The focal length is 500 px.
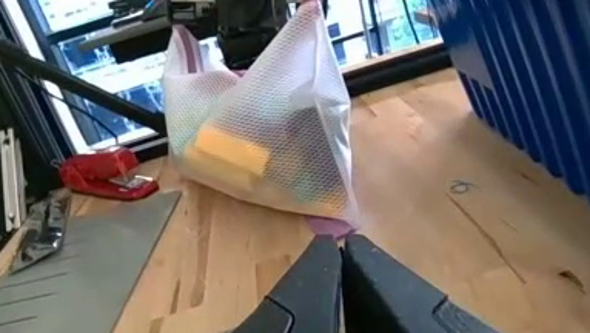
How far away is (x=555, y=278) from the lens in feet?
1.00

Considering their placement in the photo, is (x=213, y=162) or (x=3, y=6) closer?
(x=213, y=162)

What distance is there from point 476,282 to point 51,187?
0.65m

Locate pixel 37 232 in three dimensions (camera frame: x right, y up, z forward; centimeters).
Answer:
(-30.0, -7.7, 57.7)

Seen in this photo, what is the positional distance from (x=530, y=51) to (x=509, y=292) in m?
0.15

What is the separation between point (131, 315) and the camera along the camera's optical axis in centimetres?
38.9

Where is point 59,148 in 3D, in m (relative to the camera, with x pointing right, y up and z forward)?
(-0.366, 0.027, 0.770)

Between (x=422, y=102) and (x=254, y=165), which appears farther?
(x=422, y=102)

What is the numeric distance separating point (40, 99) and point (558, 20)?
0.72 meters

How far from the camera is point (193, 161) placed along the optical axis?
50.0 centimetres

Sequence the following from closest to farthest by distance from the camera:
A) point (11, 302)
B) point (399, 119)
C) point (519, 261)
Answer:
point (519, 261)
point (11, 302)
point (399, 119)

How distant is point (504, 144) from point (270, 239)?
238mm

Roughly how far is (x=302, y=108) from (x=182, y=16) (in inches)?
8.68

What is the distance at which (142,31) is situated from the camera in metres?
1.08

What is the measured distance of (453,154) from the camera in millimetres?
485

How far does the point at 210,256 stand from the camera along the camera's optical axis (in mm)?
446

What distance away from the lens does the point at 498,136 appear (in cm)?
48.9

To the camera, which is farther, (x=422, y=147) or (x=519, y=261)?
(x=422, y=147)

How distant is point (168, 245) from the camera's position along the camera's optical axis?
19.10 inches

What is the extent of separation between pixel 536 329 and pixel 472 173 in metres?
0.20

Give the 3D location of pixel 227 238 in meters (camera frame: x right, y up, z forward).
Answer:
(-0.064, -0.068, 0.468)

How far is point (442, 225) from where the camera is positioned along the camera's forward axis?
388 mm

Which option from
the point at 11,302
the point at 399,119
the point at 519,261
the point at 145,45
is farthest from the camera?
the point at 145,45
